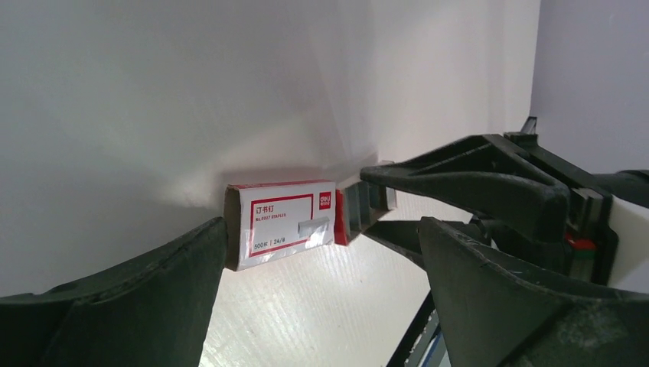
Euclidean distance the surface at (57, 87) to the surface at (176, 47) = 41 mm
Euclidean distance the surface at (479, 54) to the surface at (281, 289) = 351 mm
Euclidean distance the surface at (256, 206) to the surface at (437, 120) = 233 mm
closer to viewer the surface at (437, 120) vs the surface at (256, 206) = the surface at (256, 206)
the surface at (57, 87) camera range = 99 mm
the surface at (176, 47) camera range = 123 mm
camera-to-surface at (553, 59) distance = 655 mm
